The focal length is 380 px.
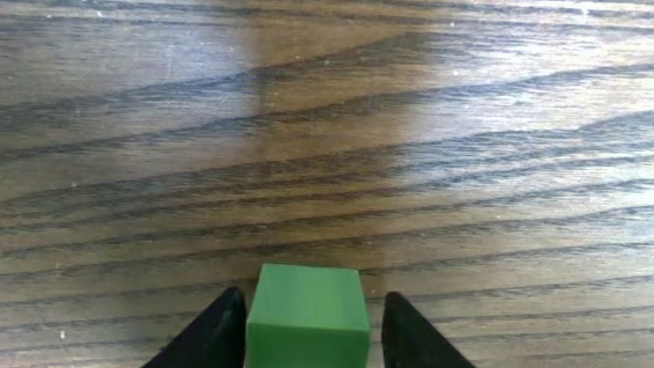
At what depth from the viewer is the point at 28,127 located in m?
0.090

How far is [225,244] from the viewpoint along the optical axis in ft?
0.328

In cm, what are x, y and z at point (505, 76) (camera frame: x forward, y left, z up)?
(9.3, -4.2, 2.5)

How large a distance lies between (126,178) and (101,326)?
0.150ft

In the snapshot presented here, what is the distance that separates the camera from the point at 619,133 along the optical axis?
9.7cm

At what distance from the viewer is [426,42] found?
9.0 centimetres

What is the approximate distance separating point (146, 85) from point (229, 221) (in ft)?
0.128

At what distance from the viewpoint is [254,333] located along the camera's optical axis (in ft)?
0.252

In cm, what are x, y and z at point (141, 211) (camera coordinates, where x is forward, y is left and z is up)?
(9.7, 4.9, -0.7)

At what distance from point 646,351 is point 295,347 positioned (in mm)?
107

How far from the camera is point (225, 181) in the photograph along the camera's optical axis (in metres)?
0.096

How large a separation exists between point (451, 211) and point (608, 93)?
1.82 inches

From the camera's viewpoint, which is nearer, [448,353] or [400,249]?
[448,353]

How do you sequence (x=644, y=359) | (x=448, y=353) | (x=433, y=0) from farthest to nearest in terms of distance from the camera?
1. (x=644, y=359)
2. (x=433, y=0)
3. (x=448, y=353)

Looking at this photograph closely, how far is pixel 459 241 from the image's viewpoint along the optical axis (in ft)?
0.336

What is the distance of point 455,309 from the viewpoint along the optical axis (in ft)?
0.353

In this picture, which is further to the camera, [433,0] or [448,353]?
[433,0]

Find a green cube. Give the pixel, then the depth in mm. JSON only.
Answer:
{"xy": [303, 332], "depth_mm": 77}
